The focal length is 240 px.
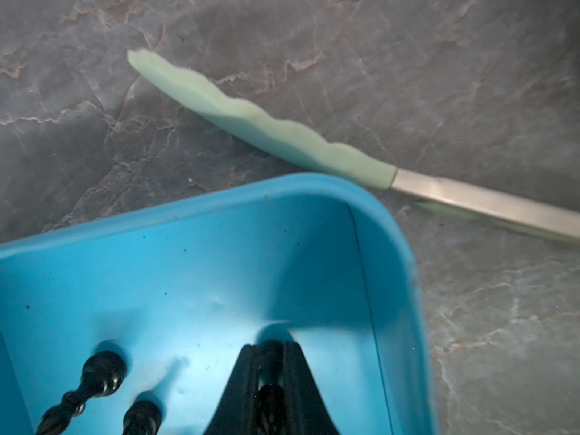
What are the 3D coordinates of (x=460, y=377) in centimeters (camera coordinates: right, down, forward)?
(7.2, 6.4, 11.2)

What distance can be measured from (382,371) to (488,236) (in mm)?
68

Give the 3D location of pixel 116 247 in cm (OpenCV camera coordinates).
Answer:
(-8.0, 1.3, 10.5)

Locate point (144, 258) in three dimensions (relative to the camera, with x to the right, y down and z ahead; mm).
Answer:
(-67, 17, 106)

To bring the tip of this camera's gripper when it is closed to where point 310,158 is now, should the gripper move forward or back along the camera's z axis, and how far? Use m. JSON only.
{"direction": "back", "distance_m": 0.024}

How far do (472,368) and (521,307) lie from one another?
30 mm

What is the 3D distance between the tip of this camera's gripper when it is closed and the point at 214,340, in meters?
0.031

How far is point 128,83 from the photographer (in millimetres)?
99

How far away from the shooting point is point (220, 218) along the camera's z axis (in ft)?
0.338

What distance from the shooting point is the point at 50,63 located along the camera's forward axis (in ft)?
0.324

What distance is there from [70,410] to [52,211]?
3.20 inches

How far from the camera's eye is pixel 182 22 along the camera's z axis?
96 mm

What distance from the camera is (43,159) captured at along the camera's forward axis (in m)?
0.104

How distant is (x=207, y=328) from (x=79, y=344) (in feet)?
0.219

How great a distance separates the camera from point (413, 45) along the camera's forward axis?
9.7cm

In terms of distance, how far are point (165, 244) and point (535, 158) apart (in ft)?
0.499

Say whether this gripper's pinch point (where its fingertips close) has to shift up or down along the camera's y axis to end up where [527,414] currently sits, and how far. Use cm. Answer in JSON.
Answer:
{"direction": "down", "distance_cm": 2.8}

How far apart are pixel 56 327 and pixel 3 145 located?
86 mm

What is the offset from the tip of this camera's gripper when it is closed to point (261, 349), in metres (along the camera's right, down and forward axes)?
(-0.003, 0.004, 0.011)

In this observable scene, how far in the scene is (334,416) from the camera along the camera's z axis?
114 mm

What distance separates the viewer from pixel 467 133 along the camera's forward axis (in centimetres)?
10.0

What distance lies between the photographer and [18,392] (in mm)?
115
